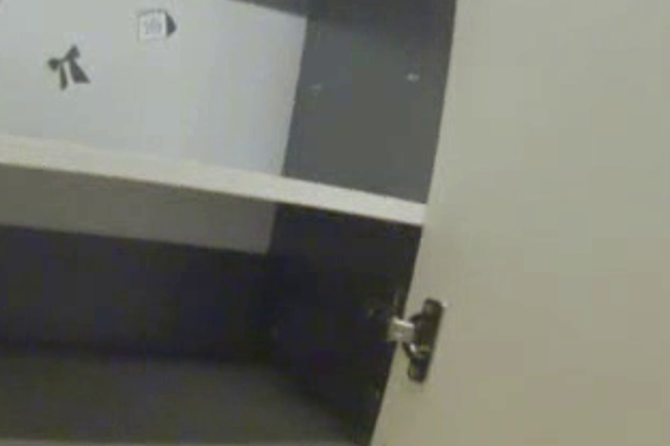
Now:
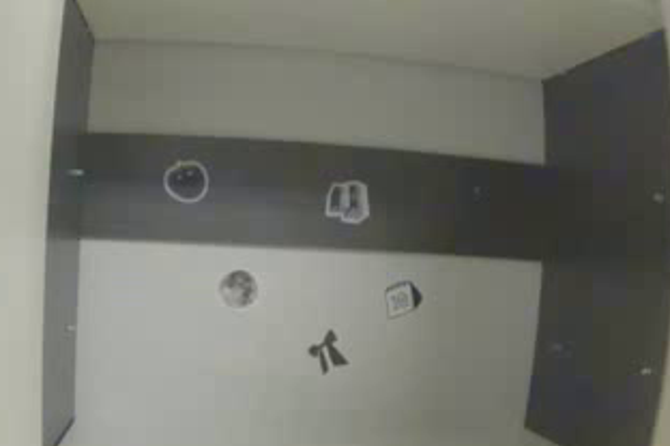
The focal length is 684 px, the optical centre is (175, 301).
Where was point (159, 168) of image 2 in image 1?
out of view
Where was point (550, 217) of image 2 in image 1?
out of view
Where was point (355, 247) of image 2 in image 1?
out of view
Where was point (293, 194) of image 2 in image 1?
out of view
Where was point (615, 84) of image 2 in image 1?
out of view
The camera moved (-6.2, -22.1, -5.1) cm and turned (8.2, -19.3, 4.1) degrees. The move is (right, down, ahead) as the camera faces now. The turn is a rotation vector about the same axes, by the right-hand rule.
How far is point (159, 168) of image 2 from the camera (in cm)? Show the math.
In image 1: out of view, so can't triangulate
Estimated depth ≈ 69.3 cm
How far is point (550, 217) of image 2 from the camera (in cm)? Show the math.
In image 1: out of view, so can't triangulate
Estimated depth ≈ 67.6 cm
